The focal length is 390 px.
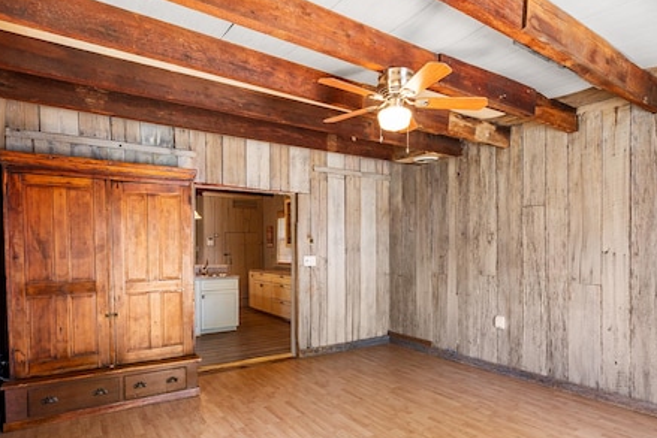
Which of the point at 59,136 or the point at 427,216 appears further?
the point at 427,216

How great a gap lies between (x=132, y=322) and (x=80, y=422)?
871 mm

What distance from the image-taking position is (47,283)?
306cm

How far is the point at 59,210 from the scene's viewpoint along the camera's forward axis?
124 inches

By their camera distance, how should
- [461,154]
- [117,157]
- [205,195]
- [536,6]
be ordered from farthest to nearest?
[205,195]
[461,154]
[117,157]
[536,6]

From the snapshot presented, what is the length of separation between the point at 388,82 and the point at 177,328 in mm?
2812

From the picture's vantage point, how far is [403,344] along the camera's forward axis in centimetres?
561

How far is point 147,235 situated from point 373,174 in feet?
10.9

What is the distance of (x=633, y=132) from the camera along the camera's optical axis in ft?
12.1

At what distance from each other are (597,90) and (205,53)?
3.45m

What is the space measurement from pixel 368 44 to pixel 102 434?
133 inches

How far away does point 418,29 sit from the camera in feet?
8.73

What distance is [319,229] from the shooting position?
5266 millimetres

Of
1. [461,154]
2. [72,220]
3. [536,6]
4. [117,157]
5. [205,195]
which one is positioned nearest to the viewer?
[536,6]

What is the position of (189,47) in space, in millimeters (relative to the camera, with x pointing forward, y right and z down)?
(2644, -918, -1109)

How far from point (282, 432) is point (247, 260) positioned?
638cm

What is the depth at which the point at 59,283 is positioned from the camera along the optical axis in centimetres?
311

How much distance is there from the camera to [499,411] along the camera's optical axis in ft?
11.1

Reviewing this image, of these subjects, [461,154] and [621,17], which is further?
[461,154]

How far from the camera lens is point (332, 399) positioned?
359 cm

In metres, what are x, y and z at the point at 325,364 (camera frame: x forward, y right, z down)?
(4.73, -0.05, 1.82)

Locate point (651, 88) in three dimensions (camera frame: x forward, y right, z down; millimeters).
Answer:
(3373, 2595, -1024)

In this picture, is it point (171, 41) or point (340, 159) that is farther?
point (340, 159)
